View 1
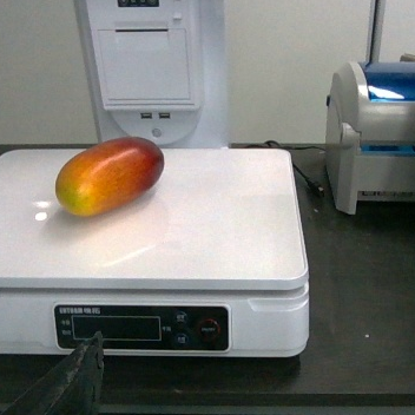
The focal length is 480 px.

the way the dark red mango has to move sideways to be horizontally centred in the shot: right.
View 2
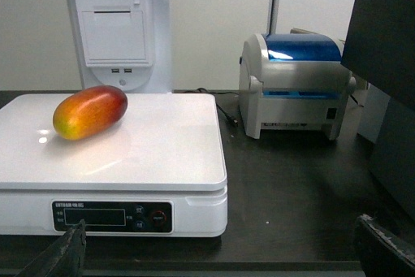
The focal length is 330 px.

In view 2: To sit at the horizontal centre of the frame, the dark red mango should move right.
